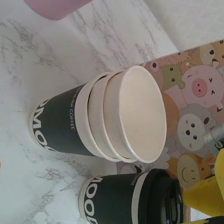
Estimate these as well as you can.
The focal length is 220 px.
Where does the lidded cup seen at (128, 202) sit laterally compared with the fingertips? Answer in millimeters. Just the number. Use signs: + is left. -23
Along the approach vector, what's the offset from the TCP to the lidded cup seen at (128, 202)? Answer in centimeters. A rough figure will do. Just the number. 8
